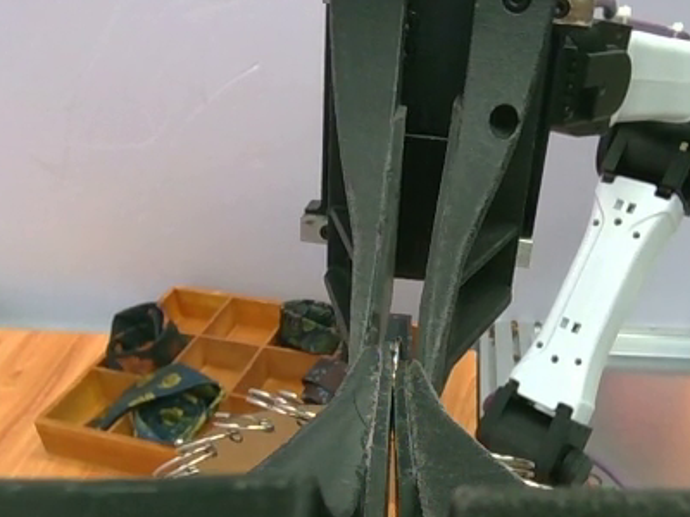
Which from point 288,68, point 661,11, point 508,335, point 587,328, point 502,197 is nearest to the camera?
point 502,197

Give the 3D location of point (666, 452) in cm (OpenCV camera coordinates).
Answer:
(33.0, 19.9, 65.9)

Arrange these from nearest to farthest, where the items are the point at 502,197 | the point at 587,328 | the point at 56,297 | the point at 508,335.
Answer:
the point at 502,197 < the point at 587,328 < the point at 508,335 < the point at 56,297

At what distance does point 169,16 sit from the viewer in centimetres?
74.1

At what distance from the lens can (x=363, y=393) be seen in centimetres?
11.3

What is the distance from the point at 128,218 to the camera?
2.871 ft

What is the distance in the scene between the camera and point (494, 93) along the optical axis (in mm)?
174

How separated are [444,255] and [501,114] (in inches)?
1.63

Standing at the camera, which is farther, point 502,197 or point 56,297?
point 56,297

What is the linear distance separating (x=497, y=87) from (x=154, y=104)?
68.4 cm

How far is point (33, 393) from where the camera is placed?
0.80m

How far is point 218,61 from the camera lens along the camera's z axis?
0.76m

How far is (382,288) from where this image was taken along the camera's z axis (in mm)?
170

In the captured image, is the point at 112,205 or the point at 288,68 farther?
the point at 112,205

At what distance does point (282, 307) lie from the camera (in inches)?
31.57

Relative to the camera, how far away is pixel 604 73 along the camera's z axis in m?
0.30

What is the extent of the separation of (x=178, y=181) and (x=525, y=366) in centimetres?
49.6

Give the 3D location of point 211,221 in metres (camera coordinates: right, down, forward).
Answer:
(-0.165, -0.045, 0.859)

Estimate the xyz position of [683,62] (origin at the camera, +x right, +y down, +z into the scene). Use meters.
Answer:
(0.226, -0.131, 0.437)

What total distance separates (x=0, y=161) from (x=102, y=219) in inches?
5.40

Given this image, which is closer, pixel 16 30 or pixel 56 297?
pixel 16 30

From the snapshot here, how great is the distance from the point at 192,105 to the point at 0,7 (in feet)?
0.74

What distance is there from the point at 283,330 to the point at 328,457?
705 mm
